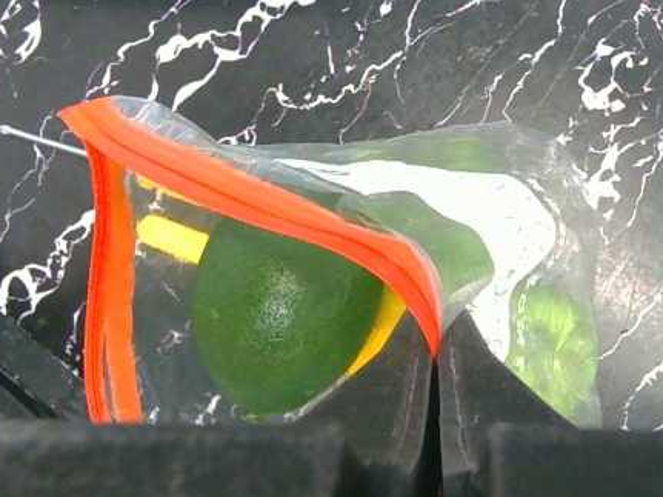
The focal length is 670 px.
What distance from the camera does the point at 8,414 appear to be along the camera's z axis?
17.00 inches

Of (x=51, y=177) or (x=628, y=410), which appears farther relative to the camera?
(x=51, y=177)

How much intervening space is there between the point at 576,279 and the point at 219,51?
0.818 feet

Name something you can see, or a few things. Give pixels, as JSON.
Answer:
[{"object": "yellow fruit", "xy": [382, 323]}]

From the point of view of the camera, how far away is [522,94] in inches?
14.71

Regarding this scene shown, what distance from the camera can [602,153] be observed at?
0.36m

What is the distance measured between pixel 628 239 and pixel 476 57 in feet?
0.45

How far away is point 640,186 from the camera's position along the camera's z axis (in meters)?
0.36

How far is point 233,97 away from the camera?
408 mm

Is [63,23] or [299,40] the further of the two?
[63,23]

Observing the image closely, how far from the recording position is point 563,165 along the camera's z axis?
0.37 metres

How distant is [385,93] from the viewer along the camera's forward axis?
390mm

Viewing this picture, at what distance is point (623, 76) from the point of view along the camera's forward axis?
362mm

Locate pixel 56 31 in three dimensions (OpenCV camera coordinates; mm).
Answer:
(-165, -132, 432)

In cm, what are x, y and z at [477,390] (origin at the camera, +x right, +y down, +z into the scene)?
(2.1, 2.0, 9.3)

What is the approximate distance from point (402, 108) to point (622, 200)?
0.14 meters

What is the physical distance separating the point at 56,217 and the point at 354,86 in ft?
0.64

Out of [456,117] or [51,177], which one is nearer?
[456,117]
